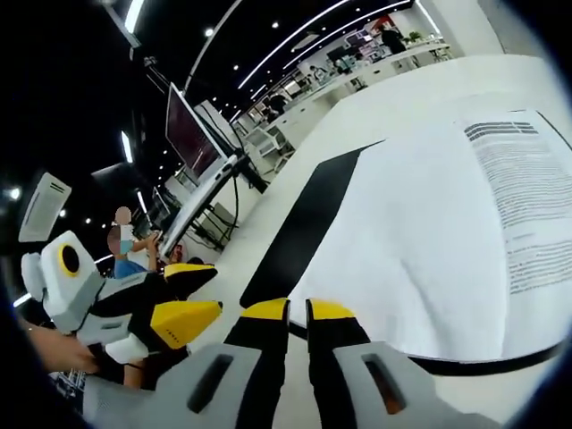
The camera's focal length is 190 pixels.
Input: State how much farther from the camera the surface at column 329, row 76 is than the surface at column 329, row 224. In centimetres, please. Digits only.
Output: 421.6
Input: Estimate the camera's range to the surface at column 216, row 262. In centimetres, please. Digits only.
Output: 40.8
Input: How far is the surface at column 272, row 155 from me, looking through this camera in centimetres? Digits only.
Output: 319.7
Input: which one is more distant the surface at column 188, row 164 or the surface at column 316, row 205
Output: surface at column 188, row 164
Input: How far away from the viewer does the surface at column 285, row 243 sit in centimetres? Digits only.
Output: 27.4
